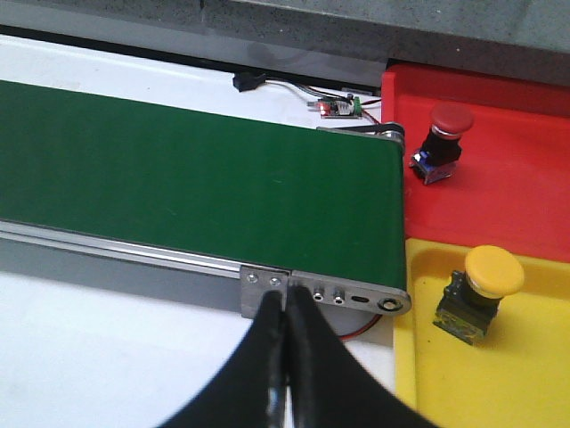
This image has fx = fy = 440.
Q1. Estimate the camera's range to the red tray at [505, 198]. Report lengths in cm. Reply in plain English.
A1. The camera sees the red tray at [505, 198] at a depth of 43.5 centimeters.

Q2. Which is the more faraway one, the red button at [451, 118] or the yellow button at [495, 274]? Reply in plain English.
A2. Comparing the yellow button at [495, 274] and the red button at [451, 118], the more distant object is the red button.

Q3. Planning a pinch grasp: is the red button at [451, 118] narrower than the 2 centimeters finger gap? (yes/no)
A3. No

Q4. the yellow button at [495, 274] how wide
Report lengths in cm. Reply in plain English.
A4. The span of the yellow button at [495, 274] from edge to edge is 3.7 centimeters.

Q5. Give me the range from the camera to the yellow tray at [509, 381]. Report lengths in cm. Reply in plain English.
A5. The depth of the yellow tray at [509, 381] is 31.7 centimeters.

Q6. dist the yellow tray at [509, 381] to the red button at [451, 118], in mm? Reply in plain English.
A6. Going straight from the yellow tray at [509, 381] to the red button at [451, 118] covers 216 millimeters.

